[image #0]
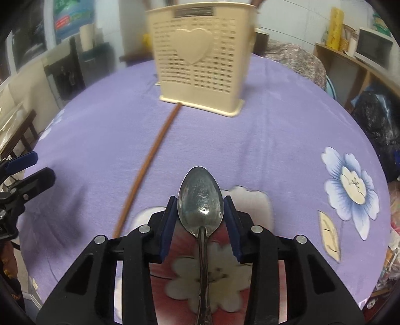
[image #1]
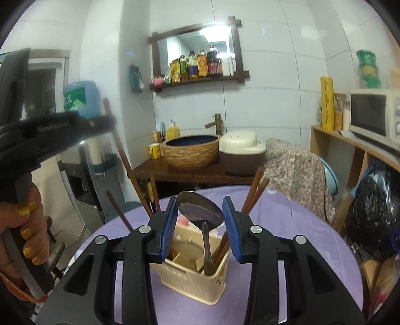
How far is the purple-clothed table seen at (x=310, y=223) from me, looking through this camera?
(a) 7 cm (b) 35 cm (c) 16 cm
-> b
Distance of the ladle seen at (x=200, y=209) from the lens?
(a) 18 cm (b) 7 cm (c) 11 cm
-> c
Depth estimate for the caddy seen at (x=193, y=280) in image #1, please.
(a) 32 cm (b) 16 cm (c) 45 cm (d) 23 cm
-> b
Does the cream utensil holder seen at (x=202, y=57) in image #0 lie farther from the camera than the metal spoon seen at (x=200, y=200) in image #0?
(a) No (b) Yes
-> b
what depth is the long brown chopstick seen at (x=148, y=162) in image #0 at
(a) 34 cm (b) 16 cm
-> b
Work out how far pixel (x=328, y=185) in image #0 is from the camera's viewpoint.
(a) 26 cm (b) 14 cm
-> b
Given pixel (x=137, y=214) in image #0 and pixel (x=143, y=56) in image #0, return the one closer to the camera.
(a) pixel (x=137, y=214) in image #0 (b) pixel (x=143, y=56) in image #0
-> a
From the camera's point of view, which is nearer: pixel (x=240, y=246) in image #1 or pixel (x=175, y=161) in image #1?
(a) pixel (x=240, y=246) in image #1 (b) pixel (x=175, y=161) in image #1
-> a
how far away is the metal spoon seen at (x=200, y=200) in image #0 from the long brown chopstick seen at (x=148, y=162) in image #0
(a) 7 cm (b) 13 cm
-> a
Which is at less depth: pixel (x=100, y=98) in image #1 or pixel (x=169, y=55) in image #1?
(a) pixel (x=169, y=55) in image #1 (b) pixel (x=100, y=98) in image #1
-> b
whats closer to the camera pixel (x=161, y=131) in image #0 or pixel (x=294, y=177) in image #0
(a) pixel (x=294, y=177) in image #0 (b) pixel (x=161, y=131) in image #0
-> a
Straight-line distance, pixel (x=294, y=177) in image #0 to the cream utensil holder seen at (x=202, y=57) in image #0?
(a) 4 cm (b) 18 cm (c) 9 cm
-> b
